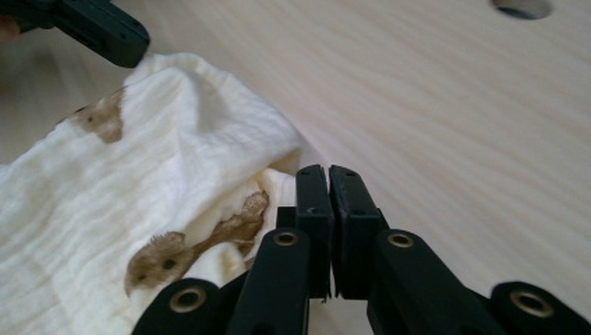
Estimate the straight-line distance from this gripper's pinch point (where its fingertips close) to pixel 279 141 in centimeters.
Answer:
4.4

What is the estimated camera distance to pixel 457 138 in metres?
0.187

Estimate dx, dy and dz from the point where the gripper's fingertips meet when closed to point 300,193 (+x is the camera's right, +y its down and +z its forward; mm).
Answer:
(-7, 1, -27)

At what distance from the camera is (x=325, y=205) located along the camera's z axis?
0.260 ft

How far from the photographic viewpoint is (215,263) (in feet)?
0.339

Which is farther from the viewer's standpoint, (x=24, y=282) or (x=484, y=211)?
(x=484, y=211)

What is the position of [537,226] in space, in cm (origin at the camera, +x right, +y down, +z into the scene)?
(12.6, 3.1, 15.6)

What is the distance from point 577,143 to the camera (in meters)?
0.181

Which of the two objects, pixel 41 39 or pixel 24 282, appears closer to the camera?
pixel 24 282

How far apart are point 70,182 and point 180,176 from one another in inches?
2.19

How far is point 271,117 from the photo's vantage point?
6.48 inches

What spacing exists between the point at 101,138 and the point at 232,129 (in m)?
0.065

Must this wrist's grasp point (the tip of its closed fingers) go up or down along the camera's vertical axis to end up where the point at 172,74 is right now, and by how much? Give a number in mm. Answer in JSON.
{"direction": "up", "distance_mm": 53}

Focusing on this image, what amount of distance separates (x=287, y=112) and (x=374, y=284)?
0.149m

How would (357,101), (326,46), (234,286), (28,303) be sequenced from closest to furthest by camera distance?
(234,286), (28,303), (357,101), (326,46)

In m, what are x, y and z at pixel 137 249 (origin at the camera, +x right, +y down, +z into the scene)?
(-0.070, 0.036, 0.134)

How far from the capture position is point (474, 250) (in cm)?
15.2

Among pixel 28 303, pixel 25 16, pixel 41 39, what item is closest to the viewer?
pixel 28 303

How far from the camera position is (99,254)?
0.134m

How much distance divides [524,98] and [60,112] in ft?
1.060

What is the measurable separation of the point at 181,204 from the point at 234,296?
0.237ft

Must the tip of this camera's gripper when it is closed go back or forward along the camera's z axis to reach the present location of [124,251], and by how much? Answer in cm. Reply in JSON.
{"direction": "forward", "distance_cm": 2.2}

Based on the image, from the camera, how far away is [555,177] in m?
0.170

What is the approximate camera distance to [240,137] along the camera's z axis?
0.144 meters

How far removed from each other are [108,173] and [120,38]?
75 mm

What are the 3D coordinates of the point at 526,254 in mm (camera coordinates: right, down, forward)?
(115, 43, 149)
